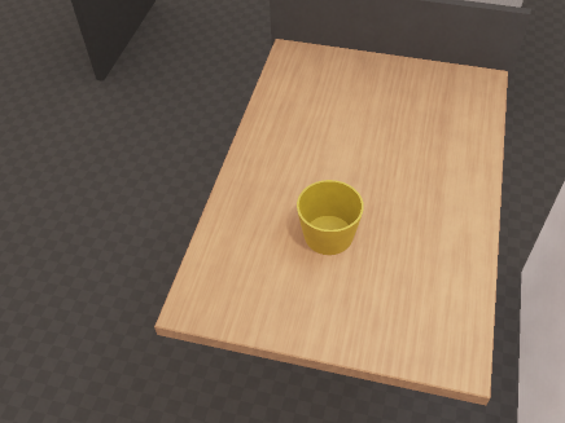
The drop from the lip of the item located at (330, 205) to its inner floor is 8.0 centimeters.
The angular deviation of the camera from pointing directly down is 39°.
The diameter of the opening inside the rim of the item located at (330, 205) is 10.3 centimeters.
